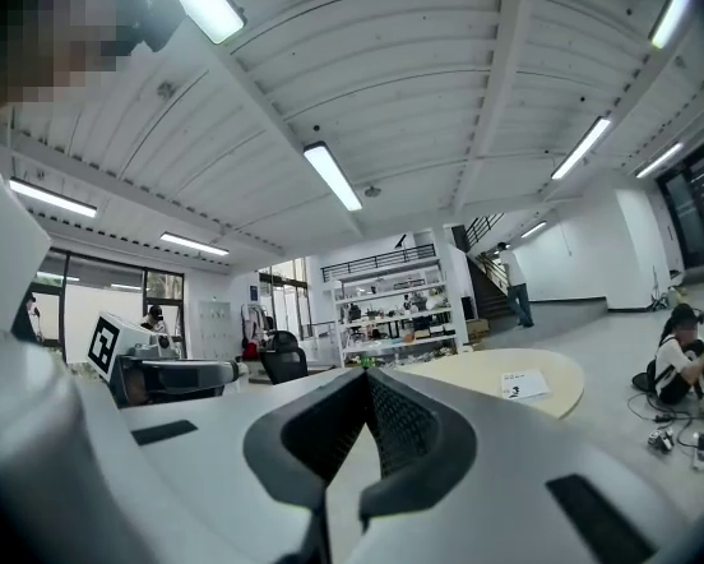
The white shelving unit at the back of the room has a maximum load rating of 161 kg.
Is it pixel (x=422, y=203) or the spot seen at (x=523, y=385) that's closer to the camera?
=> The spot seen at (x=523, y=385), I think.
Depth reading at pixel (x=415, y=360)?
=> Roughly 3.00 m from the viewpoint.
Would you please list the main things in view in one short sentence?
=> In view are a black-tipped gripper, a pale rounded table with a sheet of paper, a black office chair, white shelves, a staircase, ceiling lights and several people.
Kindly provide the distance between pixel (x=389, y=155) and the spot seen at (x=523, y=385).
=> That's roughly 2.41 m.
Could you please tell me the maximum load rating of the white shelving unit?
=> The white shelving unit has a maximum load rating of 161 kg.
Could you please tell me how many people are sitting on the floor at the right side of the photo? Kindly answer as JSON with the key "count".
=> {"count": 1}
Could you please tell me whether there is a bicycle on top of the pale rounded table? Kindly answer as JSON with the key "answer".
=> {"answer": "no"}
